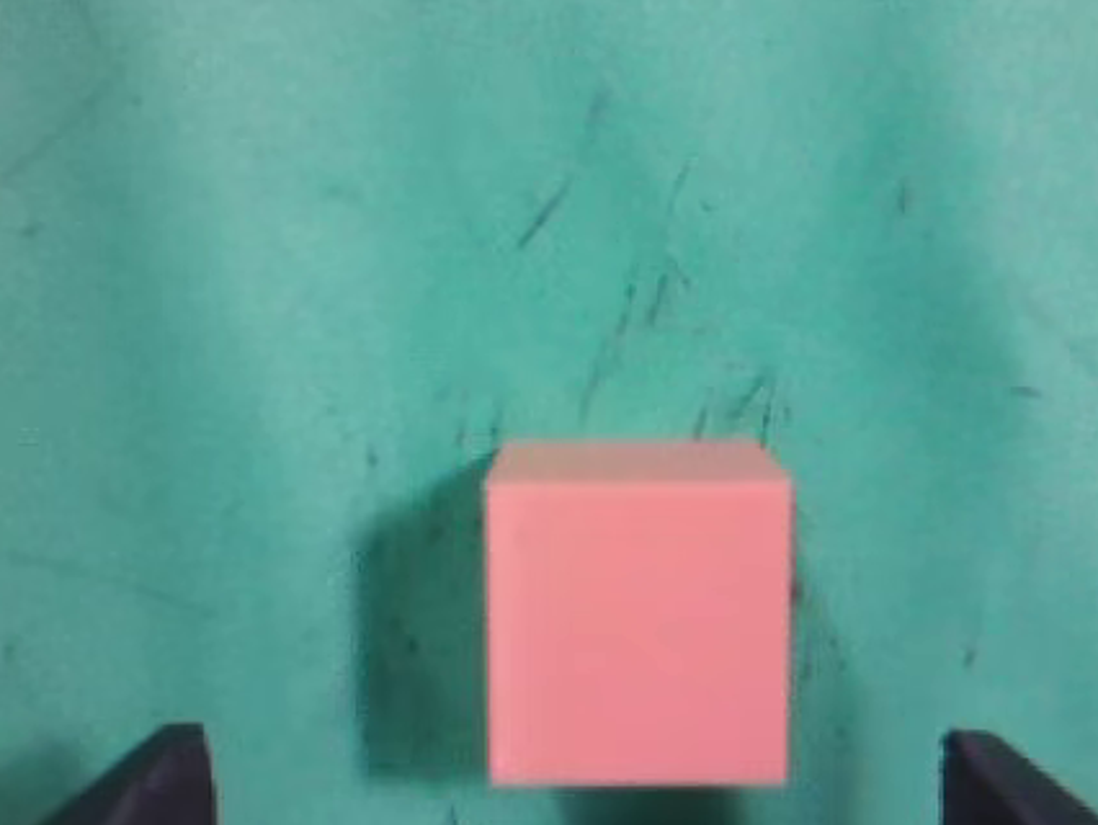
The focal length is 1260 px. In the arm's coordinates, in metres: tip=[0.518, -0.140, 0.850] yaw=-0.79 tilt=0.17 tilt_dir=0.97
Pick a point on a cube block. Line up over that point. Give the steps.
Cube block: pixel (643, 609)
Spot straight below the gripper: (568, 713)
Offset right in the image ≈ 0.007 m
Offset up in the image ≈ 0.010 m
Image right, in the arm's axes = (cos(yaw), sin(yaw)) = (cos(-0.79), sin(-0.79)) = (0.704, -0.710)
Image up, in the arm's axes = (-sin(yaw), cos(yaw)) = (0.710, 0.704)
Move = offset right · image right + offset up · image up = 0.007 · (0.704, -0.710) + 0.010 · (0.710, 0.704) = (0.012, 0.002) m
Target = tip + move = (0.518, -0.140) + (0.012, 0.002) = (0.530, -0.138) m
Length of the move = √(0.012² + 0.002²) = 0.012 m
Lined up to begin with (within 0.02 m)? 0.012 < 0.02, so yes
